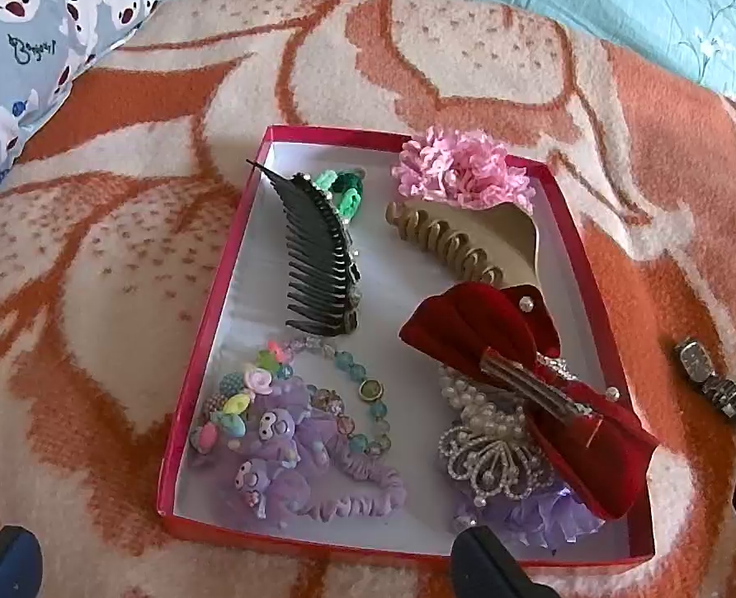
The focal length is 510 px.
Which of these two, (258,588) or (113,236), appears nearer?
(258,588)

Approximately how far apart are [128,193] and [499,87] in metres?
0.368

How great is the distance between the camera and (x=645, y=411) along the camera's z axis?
0.272m

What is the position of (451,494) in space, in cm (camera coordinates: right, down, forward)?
(3.9, 8.3, 20.9)

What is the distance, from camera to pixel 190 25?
0.483 m

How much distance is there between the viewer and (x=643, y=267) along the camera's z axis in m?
0.370

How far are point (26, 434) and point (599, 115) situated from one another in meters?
0.578

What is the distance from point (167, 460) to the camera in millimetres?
177

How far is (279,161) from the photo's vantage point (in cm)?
35.4

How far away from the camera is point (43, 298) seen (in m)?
0.258

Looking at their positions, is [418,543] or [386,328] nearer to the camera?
[418,543]

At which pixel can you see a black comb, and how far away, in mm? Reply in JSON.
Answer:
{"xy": [318, 259], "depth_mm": 268}

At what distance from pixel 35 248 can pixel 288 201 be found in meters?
0.172

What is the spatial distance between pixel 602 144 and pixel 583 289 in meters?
0.260

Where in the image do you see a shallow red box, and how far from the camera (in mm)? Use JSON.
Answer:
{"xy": [196, 374], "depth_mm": 213}

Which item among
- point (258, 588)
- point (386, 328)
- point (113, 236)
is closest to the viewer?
point (258, 588)

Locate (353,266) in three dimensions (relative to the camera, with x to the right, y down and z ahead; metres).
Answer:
(-0.008, -0.018, 0.278)

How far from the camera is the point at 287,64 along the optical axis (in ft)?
1.481

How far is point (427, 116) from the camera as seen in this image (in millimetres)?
428
